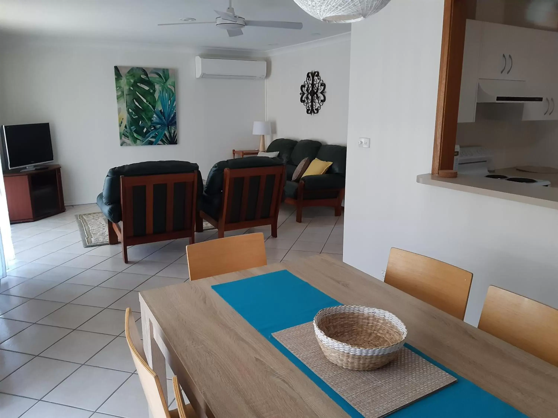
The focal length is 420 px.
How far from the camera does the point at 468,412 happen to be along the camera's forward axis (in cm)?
102

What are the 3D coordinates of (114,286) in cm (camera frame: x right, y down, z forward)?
(-133, 63, 344)

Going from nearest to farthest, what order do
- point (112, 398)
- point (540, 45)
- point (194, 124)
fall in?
point (112, 398), point (540, 45), point (194, 124)

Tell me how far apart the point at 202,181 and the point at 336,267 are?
105 inches

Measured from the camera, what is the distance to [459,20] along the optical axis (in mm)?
2455

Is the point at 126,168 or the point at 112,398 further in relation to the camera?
the point at 126,168

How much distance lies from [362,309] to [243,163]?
2.96 meters

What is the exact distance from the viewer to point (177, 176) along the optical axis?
3838mm

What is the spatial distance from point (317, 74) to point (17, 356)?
17.2 feet

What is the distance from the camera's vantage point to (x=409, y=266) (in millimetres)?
1874

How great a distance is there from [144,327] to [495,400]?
120 centimetres

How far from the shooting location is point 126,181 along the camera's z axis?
3615mm

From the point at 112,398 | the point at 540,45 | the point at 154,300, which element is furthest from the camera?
the point at 540,45

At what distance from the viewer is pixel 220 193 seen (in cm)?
430

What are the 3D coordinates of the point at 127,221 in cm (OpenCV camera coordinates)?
(-137, 11, 383)

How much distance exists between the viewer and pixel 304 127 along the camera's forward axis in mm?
6816

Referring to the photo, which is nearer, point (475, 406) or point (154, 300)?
point (475, 406)

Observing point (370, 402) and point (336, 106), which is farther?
point (336, 106)

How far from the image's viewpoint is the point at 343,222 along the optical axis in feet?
17.3

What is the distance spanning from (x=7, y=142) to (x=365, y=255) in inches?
182

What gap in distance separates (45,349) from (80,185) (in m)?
4.28

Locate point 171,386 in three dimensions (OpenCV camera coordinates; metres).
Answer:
(-0.55, 0.91, 2.17)

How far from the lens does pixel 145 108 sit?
6.61 meters
